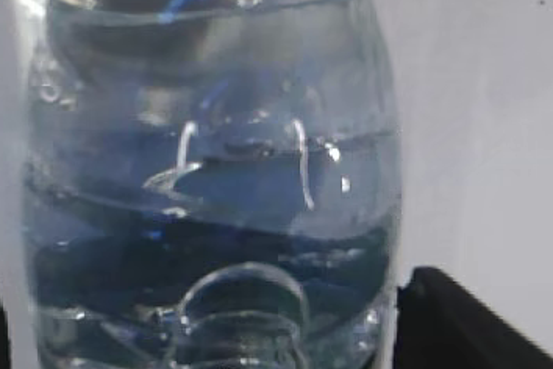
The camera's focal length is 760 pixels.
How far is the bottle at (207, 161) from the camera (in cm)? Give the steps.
Real size ≈ 7.7 cm
Edges: (28, 161), (399, 161)
Size in the image = 399 − 28 = 371 px
Distance = focal length × real size ÷ size in the image = 760 × 7.7 ÷ 371 = 15.8 cm
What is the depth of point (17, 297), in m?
0.17
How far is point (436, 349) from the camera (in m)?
0.10
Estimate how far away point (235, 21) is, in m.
0.14
